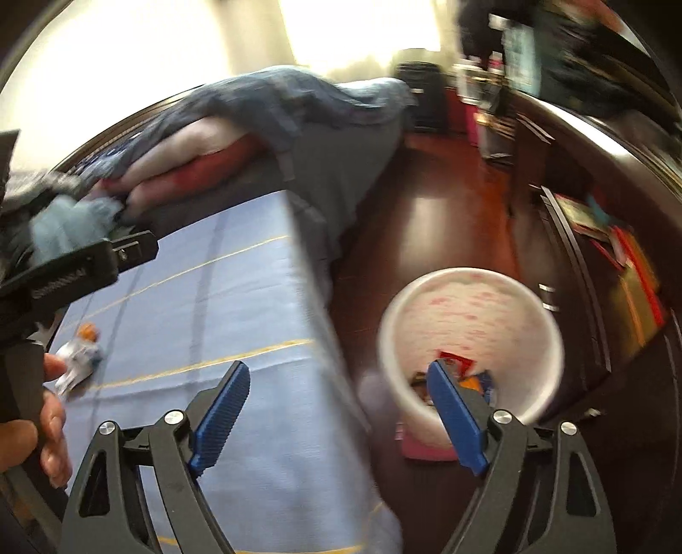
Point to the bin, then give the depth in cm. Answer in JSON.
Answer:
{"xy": [469, 315], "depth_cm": 37.6}

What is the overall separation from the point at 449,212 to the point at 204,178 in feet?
3.644

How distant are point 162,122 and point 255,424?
0.722 metres

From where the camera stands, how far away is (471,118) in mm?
1621

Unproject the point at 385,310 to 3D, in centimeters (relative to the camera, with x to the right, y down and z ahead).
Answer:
(16.2, 5.6, 85.3)

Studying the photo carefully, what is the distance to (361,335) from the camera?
803 mm

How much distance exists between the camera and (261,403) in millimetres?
173

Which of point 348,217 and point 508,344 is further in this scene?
point 348,217

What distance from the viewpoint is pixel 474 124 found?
162.8cm

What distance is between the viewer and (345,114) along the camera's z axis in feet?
2.291

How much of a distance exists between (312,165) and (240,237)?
417mm

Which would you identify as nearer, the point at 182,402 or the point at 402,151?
the point at 182,402

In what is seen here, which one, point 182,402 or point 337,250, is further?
point 337,250

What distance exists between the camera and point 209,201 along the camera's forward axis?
526mm

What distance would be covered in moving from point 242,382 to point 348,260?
953 millimetres

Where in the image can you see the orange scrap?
(88, 330)

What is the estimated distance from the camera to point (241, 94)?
0.365m

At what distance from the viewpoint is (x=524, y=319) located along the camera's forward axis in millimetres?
291

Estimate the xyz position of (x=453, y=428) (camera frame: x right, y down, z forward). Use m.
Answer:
(0.042, 0.049, 0.079)
